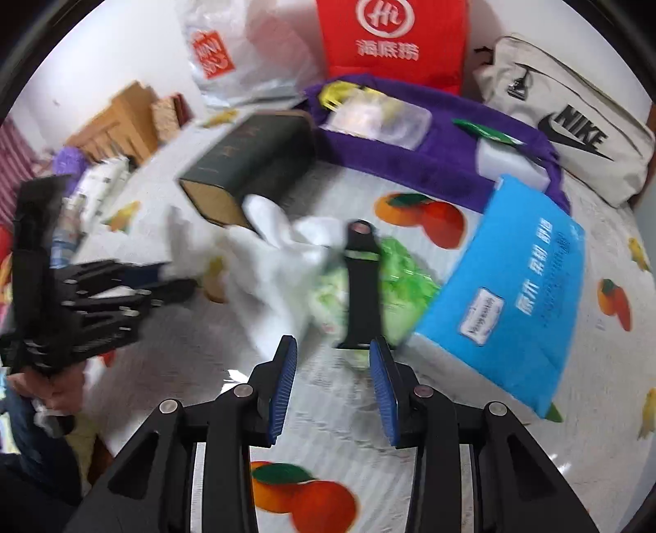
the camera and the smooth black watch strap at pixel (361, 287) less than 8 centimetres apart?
no
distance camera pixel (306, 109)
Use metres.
Roughly 0.287 metres.
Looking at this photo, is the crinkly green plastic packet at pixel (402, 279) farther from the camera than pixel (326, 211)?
no
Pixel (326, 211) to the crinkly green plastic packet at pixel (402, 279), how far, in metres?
~0.100 metres
